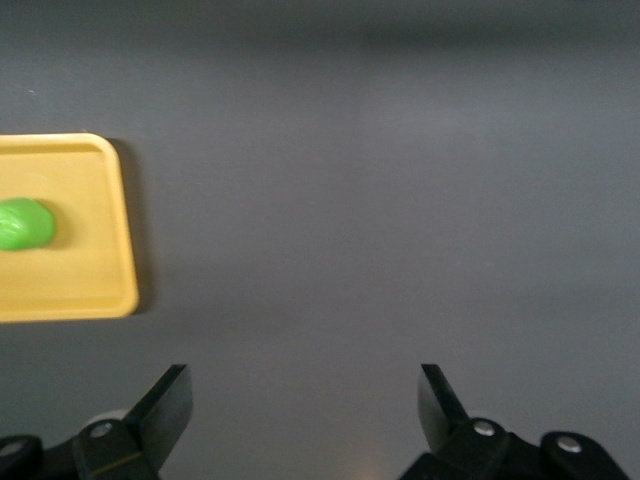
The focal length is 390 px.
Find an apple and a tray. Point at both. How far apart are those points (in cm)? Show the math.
Apple: at (24, 224), depth ≈ 49.6 cm
Tray: at (105, 289), depth ≈ 58.2 cm
Difference in the image plane ≈ 11.1 cm
Depth difference = 58.2 − 49.6 = 8.6 cm
Straight-line distance = √(difference in the image plane² + depth difference²) = √(11.1² + 8.6²) = 14.0 cm
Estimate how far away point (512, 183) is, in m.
0.570
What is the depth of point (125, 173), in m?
0.546
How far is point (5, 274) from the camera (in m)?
0.571
